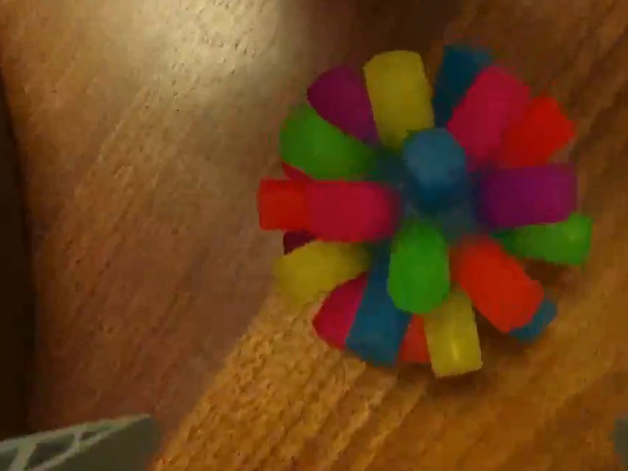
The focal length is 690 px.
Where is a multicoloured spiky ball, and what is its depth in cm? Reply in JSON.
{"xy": [381, 193], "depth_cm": 13.7}
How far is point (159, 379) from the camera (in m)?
0.20
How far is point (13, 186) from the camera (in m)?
0.20
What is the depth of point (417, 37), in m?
0.20
